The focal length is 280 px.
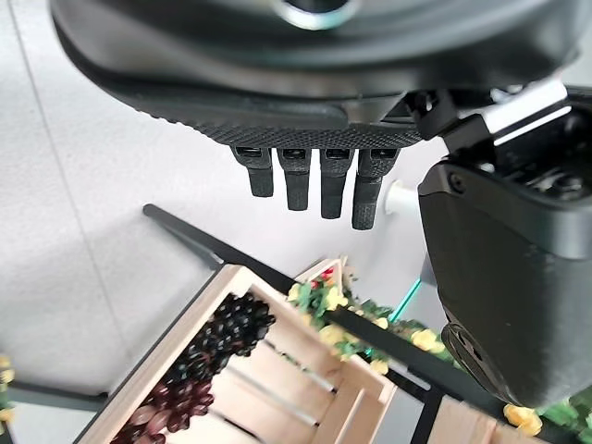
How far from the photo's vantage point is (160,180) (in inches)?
25.22

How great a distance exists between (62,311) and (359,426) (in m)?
0.616

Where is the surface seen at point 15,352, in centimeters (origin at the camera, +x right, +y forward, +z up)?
(-55.7, 51.9, -22.5)

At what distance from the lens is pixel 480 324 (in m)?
0.073

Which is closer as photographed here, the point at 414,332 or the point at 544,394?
the point at 544,394

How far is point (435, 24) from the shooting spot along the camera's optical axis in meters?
0.041

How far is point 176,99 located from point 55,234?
25.44 inches

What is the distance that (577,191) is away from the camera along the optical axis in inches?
2.02

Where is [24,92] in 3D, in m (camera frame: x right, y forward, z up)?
(-0.448, 0.431, 0.218)

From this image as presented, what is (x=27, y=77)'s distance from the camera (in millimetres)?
427

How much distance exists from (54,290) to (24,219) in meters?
0.149

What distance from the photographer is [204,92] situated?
5.4 centimetres

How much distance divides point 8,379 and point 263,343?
43.0cm

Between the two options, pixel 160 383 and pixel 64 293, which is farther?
pixel 64 293

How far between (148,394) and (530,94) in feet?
1.464

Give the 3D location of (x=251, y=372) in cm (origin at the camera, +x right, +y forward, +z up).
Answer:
(-10.2, 47.9, -23.7)

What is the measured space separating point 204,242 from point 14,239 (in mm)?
319

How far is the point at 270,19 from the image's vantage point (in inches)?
1.65

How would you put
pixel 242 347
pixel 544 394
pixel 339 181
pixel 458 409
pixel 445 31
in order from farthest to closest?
pixel 242 347 → pixel 458 409 → pixel 339 181 → pixel 544 394 → pixel 445 31

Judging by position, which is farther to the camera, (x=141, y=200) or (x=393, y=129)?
(x=141, y=200)

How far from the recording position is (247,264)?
1.457 feet

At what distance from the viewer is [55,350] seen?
0.572 m

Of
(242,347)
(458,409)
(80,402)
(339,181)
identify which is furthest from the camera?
(80,402)
